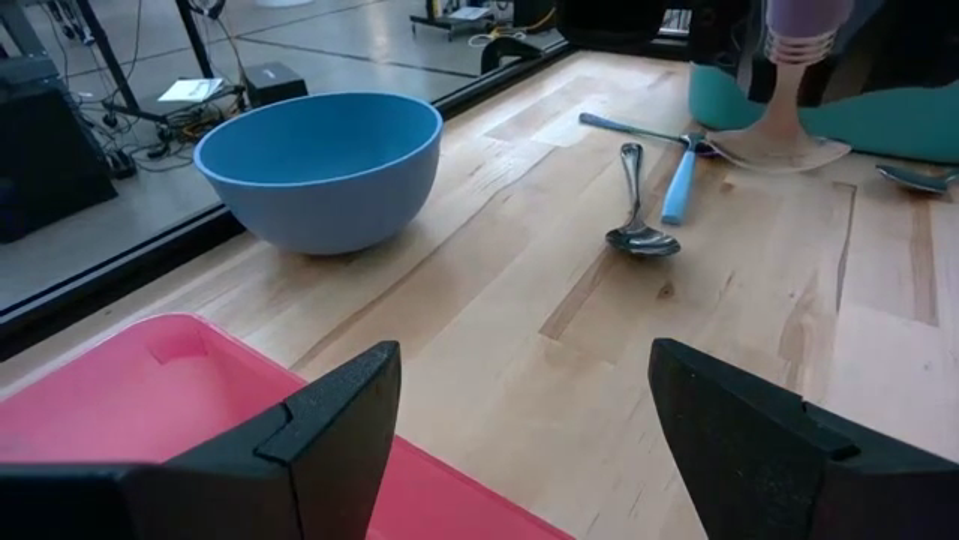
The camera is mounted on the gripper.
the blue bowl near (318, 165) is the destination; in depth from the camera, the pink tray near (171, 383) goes farther
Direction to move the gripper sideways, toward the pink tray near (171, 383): left.
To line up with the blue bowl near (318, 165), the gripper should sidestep left.
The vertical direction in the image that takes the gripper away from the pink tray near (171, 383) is up.
